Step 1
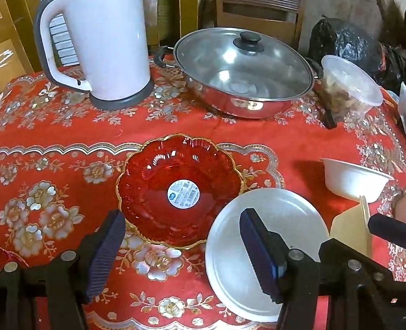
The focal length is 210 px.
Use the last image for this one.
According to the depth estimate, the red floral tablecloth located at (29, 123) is 34.5 centimeters from the camera.
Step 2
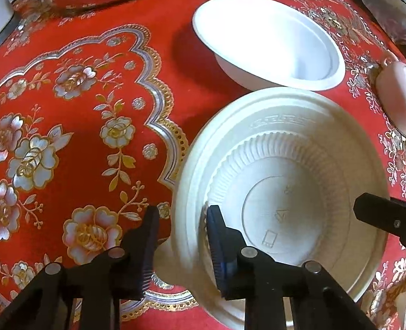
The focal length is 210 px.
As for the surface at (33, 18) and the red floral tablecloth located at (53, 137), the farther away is the surface at (33, 18).
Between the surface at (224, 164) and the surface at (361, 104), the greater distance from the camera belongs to the surface at (361, 104).
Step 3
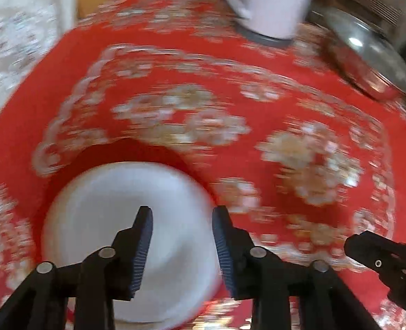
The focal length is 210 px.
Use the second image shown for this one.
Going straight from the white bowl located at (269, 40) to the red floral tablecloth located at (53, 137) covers 22.2 centimeters.
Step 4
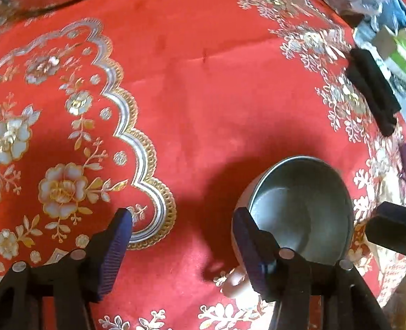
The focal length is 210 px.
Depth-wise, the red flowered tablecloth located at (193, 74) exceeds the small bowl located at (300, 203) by 2.7 centimeters.
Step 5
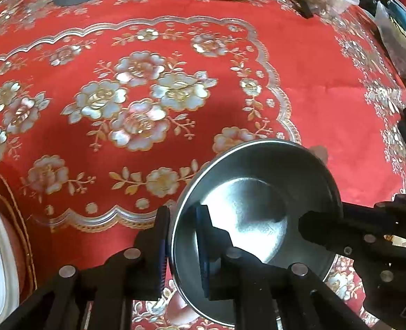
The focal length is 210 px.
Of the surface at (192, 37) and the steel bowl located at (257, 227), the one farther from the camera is the surface at (192, 37).
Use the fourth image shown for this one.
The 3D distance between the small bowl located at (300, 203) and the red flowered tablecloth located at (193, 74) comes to 16.0 centimeters.
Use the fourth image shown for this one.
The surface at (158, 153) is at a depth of 17.6 centimeters.
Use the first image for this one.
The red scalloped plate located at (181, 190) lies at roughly 29.5 centimeters from the camera.
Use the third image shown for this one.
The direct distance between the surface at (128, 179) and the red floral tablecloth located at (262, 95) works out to 23.3 centimeters.
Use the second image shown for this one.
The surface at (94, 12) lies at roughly 20.2 centimeters from the camera.
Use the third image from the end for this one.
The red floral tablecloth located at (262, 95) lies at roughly 30.4 centimeters from the camera.
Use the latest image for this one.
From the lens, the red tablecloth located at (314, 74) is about 27.7 centimeters away.
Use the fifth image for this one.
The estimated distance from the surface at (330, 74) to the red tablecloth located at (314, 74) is 4.2 centimeters.
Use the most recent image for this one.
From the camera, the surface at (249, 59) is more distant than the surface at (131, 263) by 18.6 centimeters.
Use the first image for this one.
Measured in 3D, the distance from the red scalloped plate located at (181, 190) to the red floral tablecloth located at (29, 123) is 36.5 centimeters.
